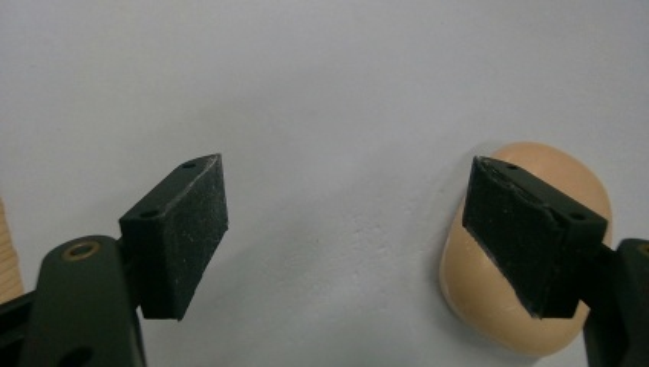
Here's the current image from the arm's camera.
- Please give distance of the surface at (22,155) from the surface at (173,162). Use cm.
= 6.3
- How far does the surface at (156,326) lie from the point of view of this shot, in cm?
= 12.1
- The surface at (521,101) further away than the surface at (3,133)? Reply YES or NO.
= YES
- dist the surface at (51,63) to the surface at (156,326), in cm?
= 14.1
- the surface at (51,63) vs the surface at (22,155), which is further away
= surface at (51,63)
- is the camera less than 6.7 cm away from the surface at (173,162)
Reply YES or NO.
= NO
